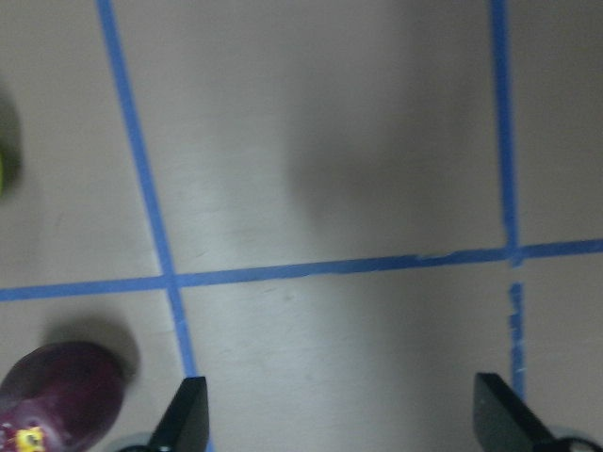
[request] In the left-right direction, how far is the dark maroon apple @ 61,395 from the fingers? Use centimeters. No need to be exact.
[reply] Left: 16 cm.
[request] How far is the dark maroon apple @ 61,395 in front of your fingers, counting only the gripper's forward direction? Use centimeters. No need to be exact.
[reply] 10 cm.
